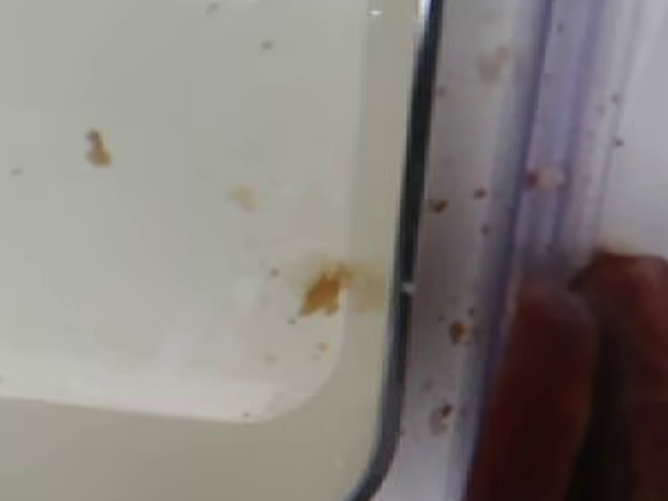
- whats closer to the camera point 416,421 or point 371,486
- Point 371,486
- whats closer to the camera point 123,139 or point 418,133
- Point 418,133
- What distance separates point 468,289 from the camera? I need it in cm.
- 16.6 centimetres
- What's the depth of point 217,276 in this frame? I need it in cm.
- 16.9 centimetres
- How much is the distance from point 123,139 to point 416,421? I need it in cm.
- 6.3 centimetres
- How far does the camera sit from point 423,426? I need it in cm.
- 17.8 centimetres
